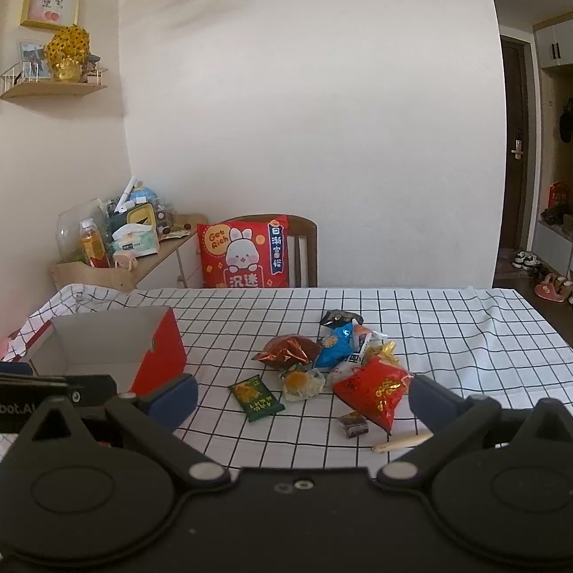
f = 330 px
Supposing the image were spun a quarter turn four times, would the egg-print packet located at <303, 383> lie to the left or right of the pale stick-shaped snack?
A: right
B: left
B
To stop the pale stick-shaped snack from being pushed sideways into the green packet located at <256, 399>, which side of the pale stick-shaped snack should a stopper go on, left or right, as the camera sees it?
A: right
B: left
B
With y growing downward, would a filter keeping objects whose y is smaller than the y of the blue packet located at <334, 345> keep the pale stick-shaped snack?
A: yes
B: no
B
